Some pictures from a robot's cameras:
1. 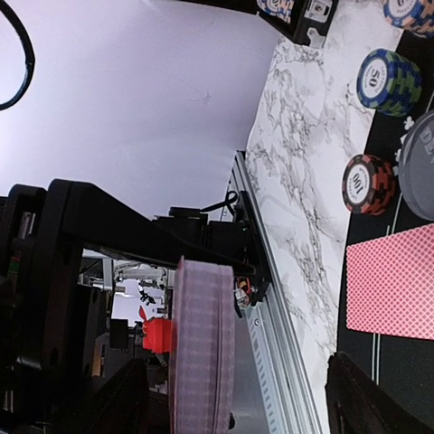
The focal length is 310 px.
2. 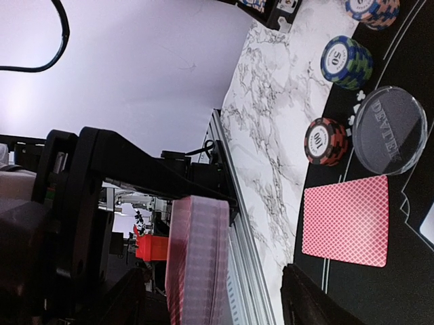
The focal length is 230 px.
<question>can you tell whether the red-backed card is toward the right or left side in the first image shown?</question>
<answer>right</answer>
